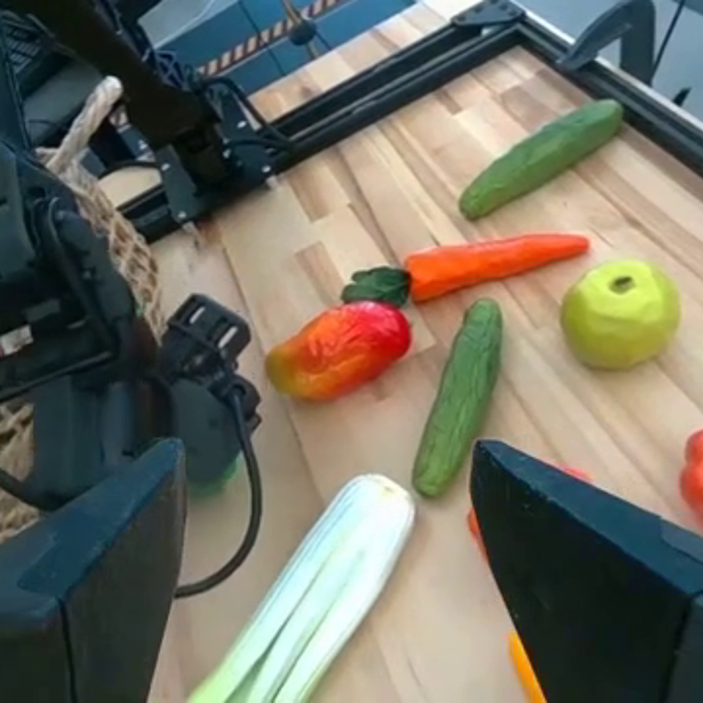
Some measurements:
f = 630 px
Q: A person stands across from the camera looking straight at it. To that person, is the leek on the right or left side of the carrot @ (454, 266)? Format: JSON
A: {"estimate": "right"}
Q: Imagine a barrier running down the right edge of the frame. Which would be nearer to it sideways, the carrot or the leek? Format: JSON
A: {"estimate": "the carrot"}
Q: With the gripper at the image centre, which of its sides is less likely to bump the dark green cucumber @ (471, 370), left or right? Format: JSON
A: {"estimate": "left"}
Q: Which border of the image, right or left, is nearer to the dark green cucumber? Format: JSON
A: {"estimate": "right"}
